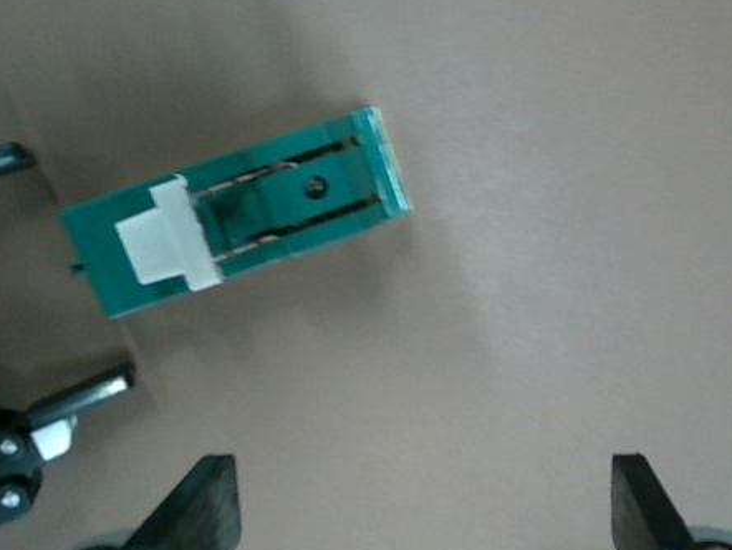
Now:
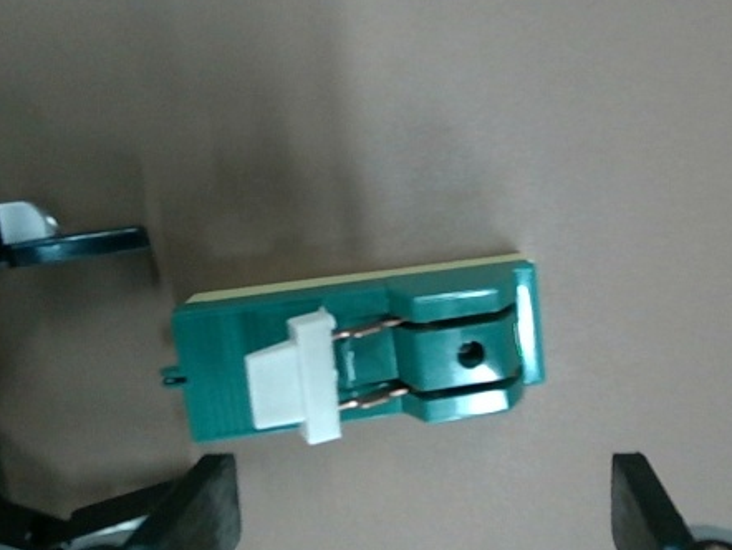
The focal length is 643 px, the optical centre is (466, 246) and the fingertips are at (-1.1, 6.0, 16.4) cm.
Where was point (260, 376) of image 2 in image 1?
[132, 238]
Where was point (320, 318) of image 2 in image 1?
[173, 180]
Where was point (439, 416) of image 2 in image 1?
[302, 246]
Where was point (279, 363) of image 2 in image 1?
[145, 224]
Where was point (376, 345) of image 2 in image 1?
[240, 202]
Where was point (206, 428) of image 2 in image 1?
[114, 303]
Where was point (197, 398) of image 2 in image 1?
[100, 279]
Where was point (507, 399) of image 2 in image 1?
[363, 219]
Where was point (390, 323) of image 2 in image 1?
[243, 178]
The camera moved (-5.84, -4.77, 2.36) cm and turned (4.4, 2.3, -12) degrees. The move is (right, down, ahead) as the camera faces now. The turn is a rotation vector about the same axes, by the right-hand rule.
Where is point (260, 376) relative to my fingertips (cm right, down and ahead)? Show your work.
Same point in image 1: (132, 238)
Lens distortion: small
Without the rotation = (132, 238) rotated by (-4.4, -2.3, 12) degrees = (103, 214)
Disparity in y = 214 - 376 = -162 px
Pixels from centre = 214 - 246 = -32 px
Depth = (focal length · move down - pixels from centre · move ahead) / disparity = (643 · (-4.77) - (-32) · 2.36) / (-162) = (-3067.11 - (-75.52)) / (-162) = -2991.59 / (-162) = 18.5 cm
Right of the camera = (x - centre x) · depth / focal length = (260 - 466) · 18.5 / 643 = -5.9 cm
Down from the camera = (y - centre y) · depth / focal length = (376 - 246) · 18.5 / 643 = 3.7 cm
From the fingertips = (right, down, depth) - fingertips = (-5.9, 3.7, 18.5) - (-1.1, 6.0, 16.4) = (-4.8, -2.3, 2.1) cm
Would closing now pinch that exact spot? no
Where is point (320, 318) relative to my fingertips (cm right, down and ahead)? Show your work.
Same point in image 1: (173, 180)
Lens distortion: small
Without the rotation = (173, 180) rotated by (-4.4, -2.3, 12) degrees = (159, 166)
Disparity in x = 159 - 320 = -161 px
Pixels from centre = 159 - 466 = -307 px
Depth = (focal length · move right - pixels from centre · move ahead) / disparity = (643 · (-5.84) - (-307) · 2.36) / (-161) = (-3755.12 - (-724.52)) / (-161) = -3030.6 / (-161) = 18.8 cm
Right of the camera = (x - centre x) · depth / focal length = (320 - 466) · 18.8 / 643 = -4.3 cm
Down from the camera = (y - centre y) · depth / focal length = (318 - 246) · 18.8 / 643 = 2.1 cm
From the fingertips = (right, down, depth) - fingertips = (-4.3, 2.1, 18.8) - (-1.1, 6.0, 16.4) = (-3.2, -3.9, 2.4) cm
Would closing now pinch that exact spot? no
